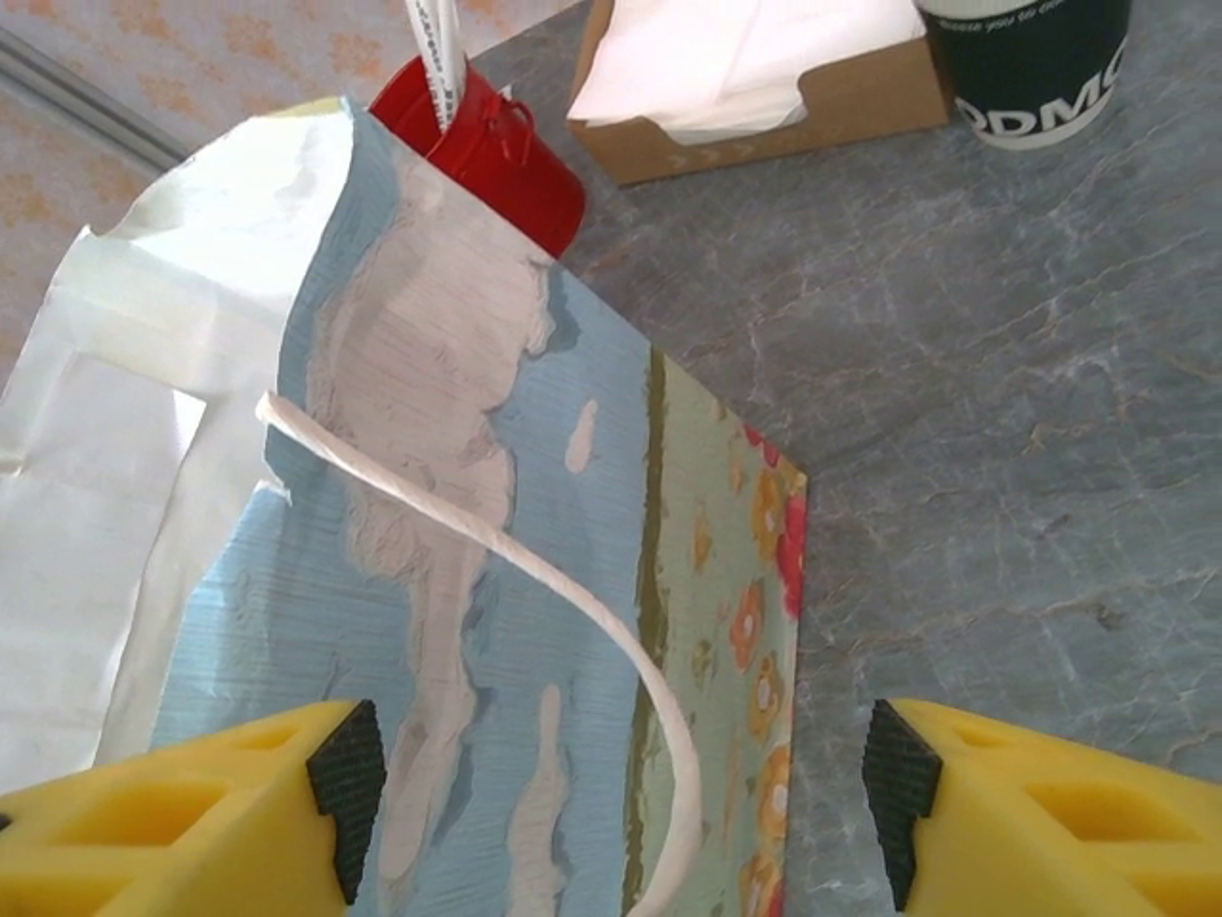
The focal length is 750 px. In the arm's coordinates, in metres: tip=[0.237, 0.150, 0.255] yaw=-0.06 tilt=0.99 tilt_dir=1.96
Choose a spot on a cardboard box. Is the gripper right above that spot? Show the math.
Cardboard box: at (881, 94)
Spot straight below the gripper: (977, 755)
Error right in the picture ~ 0.016 m (as if seen from straight overhead; perspective puts the point's pixel left of the landing spot)
Error up in the picture ~ 0.299 m
Picture right, in the arm's axes = (cos(yaw), sin(yaw)) = (cos(-0.06), sin(-0.06)) = (0.998, -0.060)
Picture up, in the arm's axes = (-sin(yaw), cos(yaw)) = (0.060, 0.998)
Move = error right * picture right + error up * picture up = 0.016 * (0.998, -0.060) + 0.299 * (0.060, 0.998) = (0.034, 0.297) m
Target = tip + move = (0.237, 0.150) + (0.034, 0.297) = (0.271, 0.447) m
Distance to move = sqrt(0.034**2 + 0.297**2) = 0.299 m
Lined up (within 0.02 m)? 0.299 >= 0.02, so no
